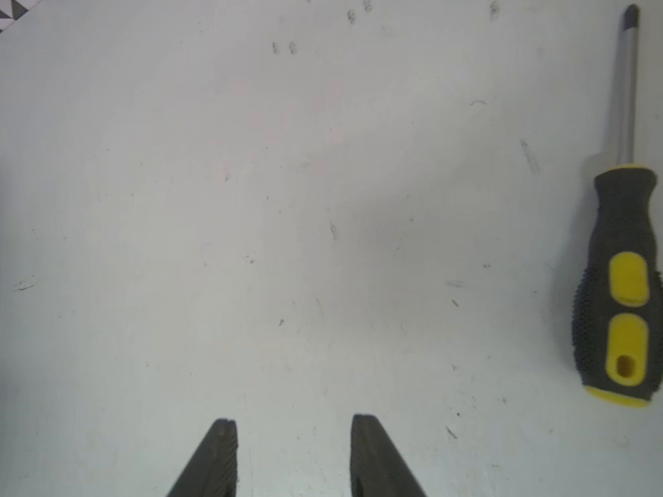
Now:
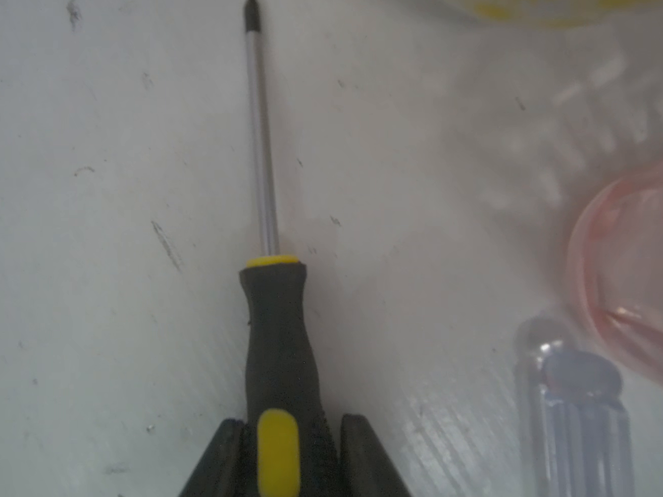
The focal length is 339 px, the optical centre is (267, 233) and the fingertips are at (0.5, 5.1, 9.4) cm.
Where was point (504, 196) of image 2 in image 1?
out of view
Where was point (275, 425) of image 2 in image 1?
[627, 262]
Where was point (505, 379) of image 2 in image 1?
out of view
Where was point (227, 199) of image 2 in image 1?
[586, 134]
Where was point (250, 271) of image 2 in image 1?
[609, 173]
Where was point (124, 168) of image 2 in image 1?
[507, 105]
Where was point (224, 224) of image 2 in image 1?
[579, 150]
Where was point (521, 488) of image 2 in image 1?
out of view
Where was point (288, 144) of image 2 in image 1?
[647, 104]
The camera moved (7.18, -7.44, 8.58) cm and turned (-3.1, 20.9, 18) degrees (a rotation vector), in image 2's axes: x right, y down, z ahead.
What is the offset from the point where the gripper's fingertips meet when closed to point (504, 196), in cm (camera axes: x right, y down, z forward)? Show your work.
Match in image 1: out of view, so can't triangulate
Depth ≈ 9.1 cm
Right of the camera = (x - centre x) * depth / focal length = (504 - 267) * 9.1 / 339 = 6.4 cm
Down from the camera = (y - centre y) * depth / focal length = (196 - 233) * 9.1 / 339 = -1.0 cm
Offset = (right, down, depth) - fingertips = (6.4, -1.0, 9.1) - (0.5, 5.1, 9.4) = (5.9, -6.1, -0.3) cm
Would the fingertips close on that exact spot? no
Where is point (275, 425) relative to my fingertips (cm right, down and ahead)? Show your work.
Match in image 1: (627, 262)
Lens distortion: small
Without the rotation = (627, 262) rotated by (3.1, -20.9, -18) degrees = (425, 169)
Shift in y = 169 - 425 = -256 px
Pixels from centre = 169 - 233 = -64 px
Depth = (focal length * move down - pixels from centre * move ahead) / shift = (339 * (-7.44) - (-64) * 8.58) / (-256) = (-2522.16 - (-549.12)) / (-256) = -1973.04 / (-256) = 7.7 cm
Right of the camera ≈ 0.2 cm
Down from the camera ≈ 4.1 cm
Offset = (right, down, depth) - fingertips = (0.2, 4.1, 7.7) - (0.5, 5.1, 9.4) = (-0.3, -1.0, -1.7) cm
Would the fingertips close on that exact spot? maybe
